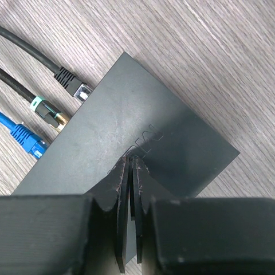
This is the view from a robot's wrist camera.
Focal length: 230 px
For the fingers to line up with the blue plug at (28, 140), the hand should shift 7.9 cm left.
Measured left/right from the fingertips, the switch at (122, 143) sits 0.5 cm left.
To be level with the switch at (122, 143), the gripper must still advance 1.3 cm.
